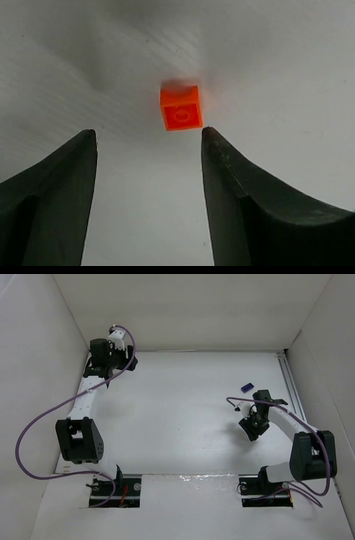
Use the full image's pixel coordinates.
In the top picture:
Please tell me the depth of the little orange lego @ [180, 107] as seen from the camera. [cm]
That's 16.0 cm.
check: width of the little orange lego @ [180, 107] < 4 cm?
Yes.
